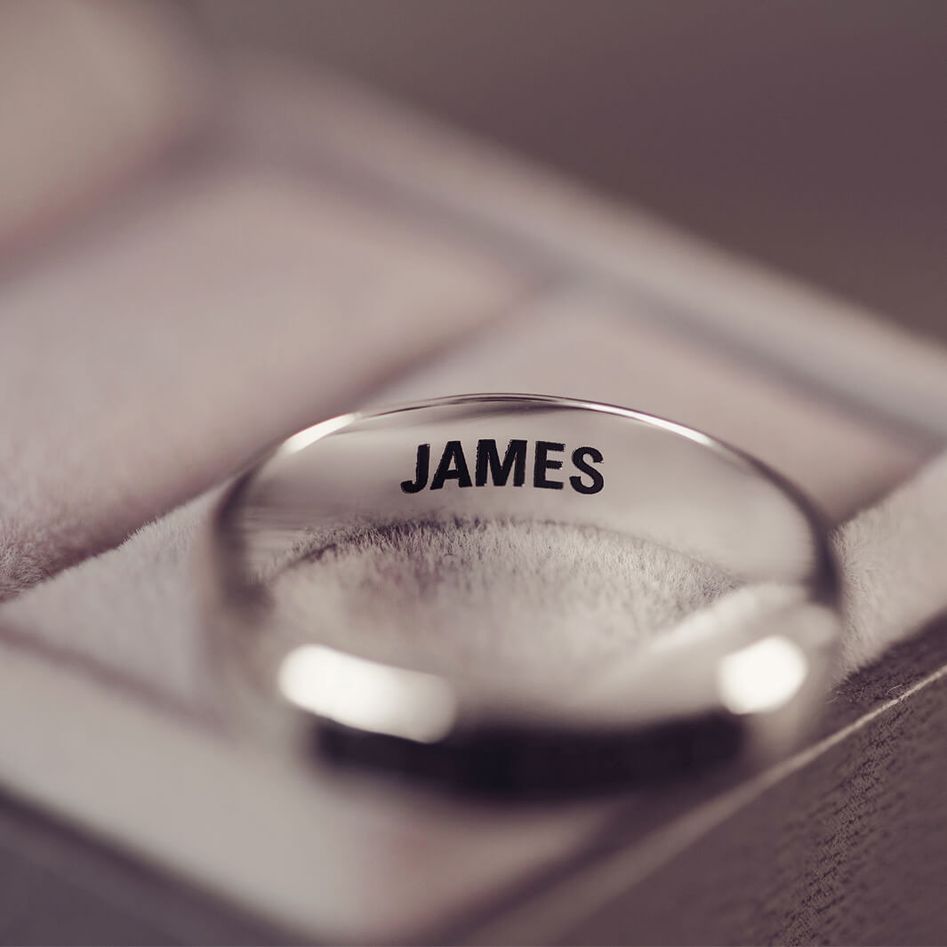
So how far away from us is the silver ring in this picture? 7.3 centimeters
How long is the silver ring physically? 2.1 centimeters
